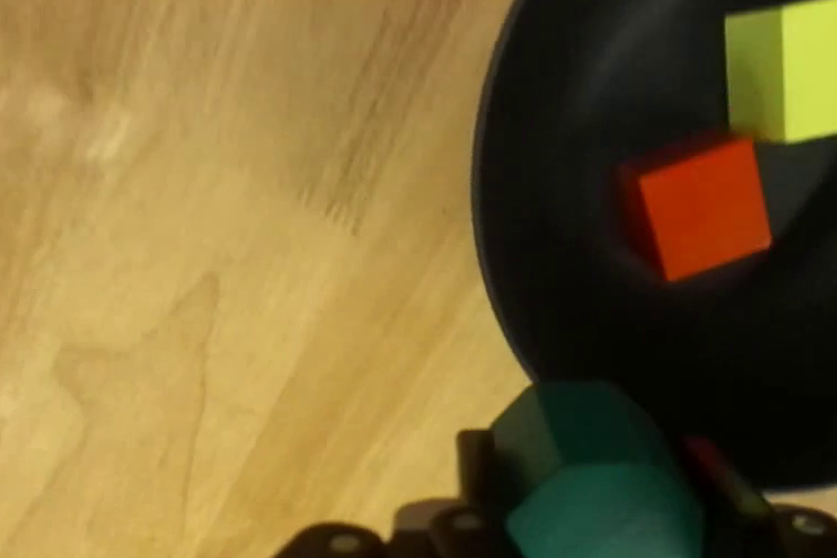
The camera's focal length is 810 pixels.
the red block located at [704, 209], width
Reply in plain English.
Something like 3.9 centimeters.

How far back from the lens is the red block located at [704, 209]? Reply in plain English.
That's 23.4 centimeters.

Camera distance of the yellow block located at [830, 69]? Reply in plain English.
Estimated at 21.8 centimeters.

